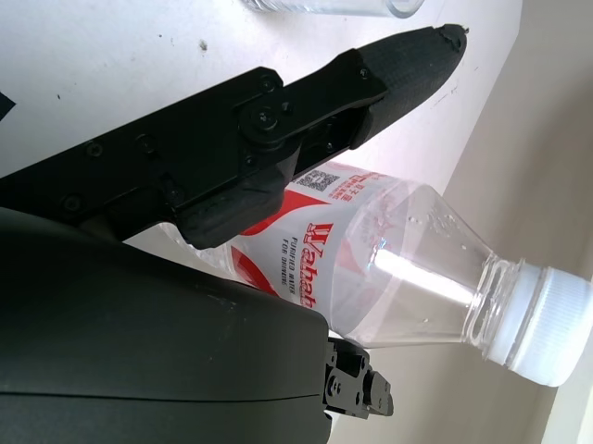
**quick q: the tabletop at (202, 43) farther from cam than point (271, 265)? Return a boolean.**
True

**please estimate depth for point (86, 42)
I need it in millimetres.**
134 millimetres

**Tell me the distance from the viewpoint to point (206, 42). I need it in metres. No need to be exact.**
0.17 metres

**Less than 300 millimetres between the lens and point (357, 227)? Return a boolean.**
True

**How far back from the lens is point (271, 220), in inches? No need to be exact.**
5 inches

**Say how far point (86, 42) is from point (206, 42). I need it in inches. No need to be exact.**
2 inches

